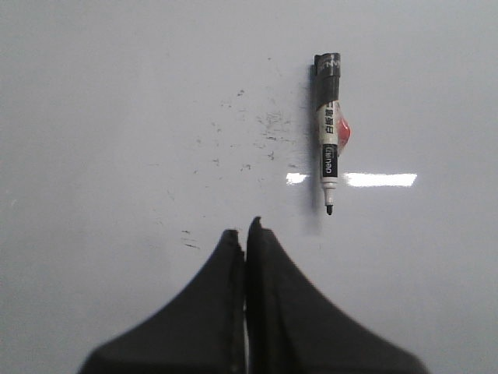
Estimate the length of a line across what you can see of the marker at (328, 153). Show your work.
Real size ≈ 13.6 cm
Opposite edges: (326, 54), (330, 213)
Apparent size = √((330 − 326)² + (213 − 54)²) = 159 px
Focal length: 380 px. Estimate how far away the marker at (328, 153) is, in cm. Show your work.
Distance from the camera = focal length × real size / apparent size = 380 × 13.6 / 159 = 32.5 cm
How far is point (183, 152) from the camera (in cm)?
34.4
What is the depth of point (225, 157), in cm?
34.4
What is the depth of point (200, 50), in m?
0.351
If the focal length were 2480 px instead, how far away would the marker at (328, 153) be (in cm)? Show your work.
Distance from the camera = focal length × real size / apparent size = 2480 × 13.6 / 159 = 212.1 cm
